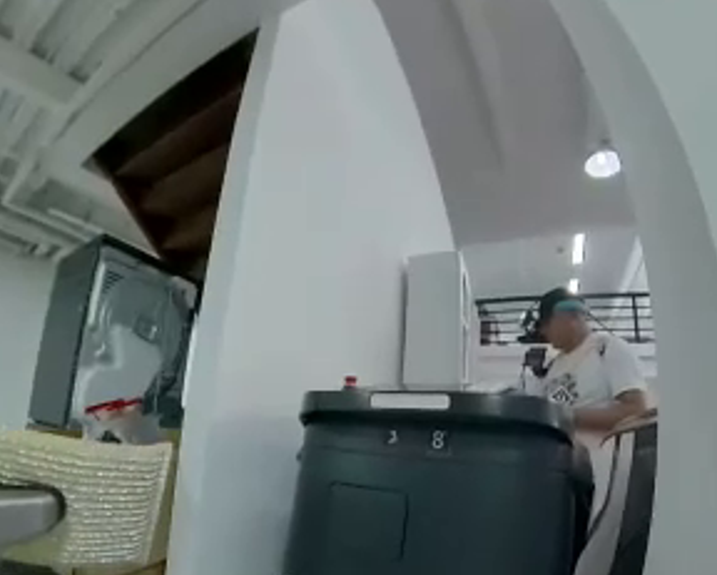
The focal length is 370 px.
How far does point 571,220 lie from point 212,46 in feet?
15.346

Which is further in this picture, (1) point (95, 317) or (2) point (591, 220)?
(2) point (591, 220)

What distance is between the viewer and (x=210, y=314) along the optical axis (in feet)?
2.784

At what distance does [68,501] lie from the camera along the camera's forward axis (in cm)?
14.8

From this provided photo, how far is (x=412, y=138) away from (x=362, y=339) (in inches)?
77.09

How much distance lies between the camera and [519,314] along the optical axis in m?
5.827

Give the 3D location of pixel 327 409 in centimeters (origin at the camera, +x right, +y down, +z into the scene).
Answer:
(-5.2, 22.1, 66.8)

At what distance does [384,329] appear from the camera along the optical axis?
5.756 ft

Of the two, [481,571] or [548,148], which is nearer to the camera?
[481,571]

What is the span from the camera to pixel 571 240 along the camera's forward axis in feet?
17.080

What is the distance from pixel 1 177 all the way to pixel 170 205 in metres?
1.417

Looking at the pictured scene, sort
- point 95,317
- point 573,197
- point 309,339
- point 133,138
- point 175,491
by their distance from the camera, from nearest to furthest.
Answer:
point 175,491 → point 309,339 → point 95,317 → point 133,138 → point 573,197

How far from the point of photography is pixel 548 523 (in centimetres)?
53.2

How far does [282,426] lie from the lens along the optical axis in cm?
94.2

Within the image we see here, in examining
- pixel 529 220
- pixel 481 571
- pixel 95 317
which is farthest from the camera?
pixel 529 220

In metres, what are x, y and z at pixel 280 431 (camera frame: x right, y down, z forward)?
(-0.199, 0.377, 0.927)

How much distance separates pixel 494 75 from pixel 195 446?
352.9 centimetres

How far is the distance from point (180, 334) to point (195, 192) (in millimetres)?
880

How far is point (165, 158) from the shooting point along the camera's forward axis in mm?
2009

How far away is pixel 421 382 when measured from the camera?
1.778 meters

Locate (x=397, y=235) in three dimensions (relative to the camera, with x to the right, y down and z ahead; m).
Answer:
(0.209, -0.282, 2.122)

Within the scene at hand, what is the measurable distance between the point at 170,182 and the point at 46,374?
1324mm
